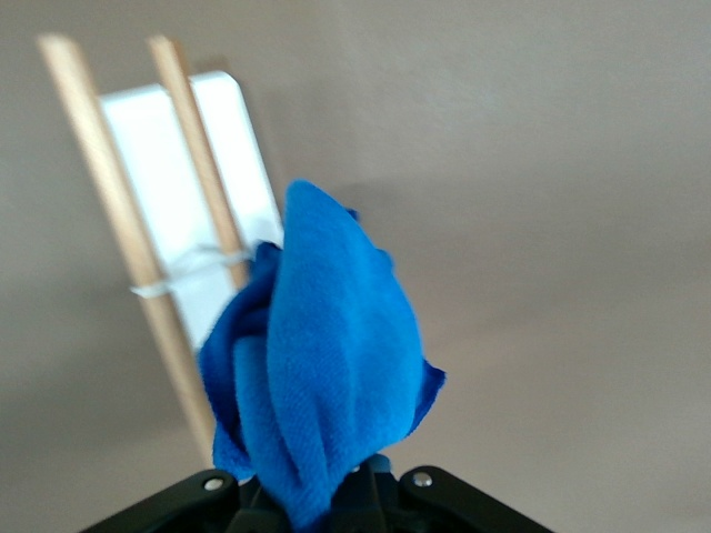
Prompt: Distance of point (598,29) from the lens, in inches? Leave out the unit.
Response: 15.0

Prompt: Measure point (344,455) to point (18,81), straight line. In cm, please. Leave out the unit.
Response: 35.7

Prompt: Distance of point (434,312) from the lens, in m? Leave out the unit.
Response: 0.398

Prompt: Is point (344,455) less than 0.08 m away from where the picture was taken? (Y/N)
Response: N

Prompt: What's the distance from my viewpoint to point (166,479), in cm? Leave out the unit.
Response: 37.5

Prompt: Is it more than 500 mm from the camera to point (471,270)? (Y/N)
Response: N

